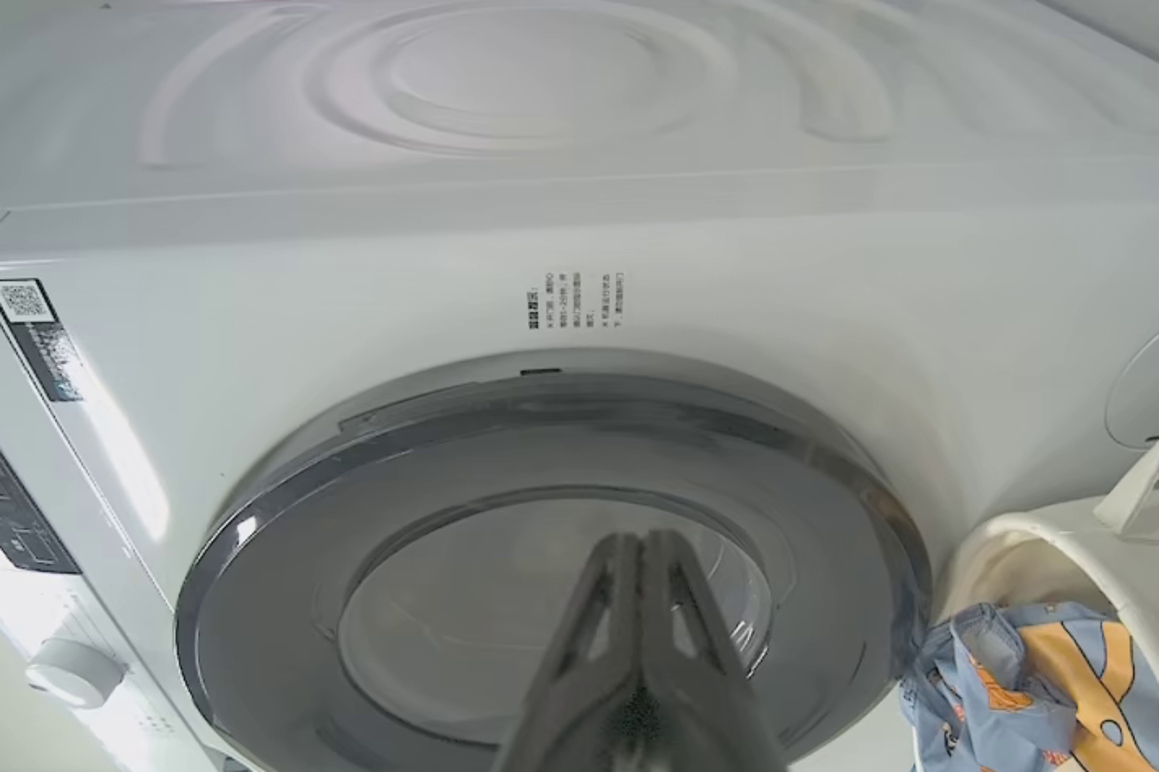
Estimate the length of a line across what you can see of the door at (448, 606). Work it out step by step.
Actual size ≈ 43.8 cm
Edge pixels: (179, 658), (907, 518)
Apparent size = √((907 - 179)² + (658 - 518)²) = 741 px
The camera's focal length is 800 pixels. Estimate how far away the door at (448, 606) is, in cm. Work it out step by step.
Depth = focal length × actual size / apparent size = 800 × 43.8 / 741 = 47.3 cm
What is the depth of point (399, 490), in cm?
41.2
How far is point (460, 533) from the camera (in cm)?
47.2
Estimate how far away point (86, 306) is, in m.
0.35
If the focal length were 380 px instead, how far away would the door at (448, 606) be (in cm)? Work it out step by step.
Depth = focal length × actual size / apparent size = 380 × 43.8 / 741 = 22.5 cm
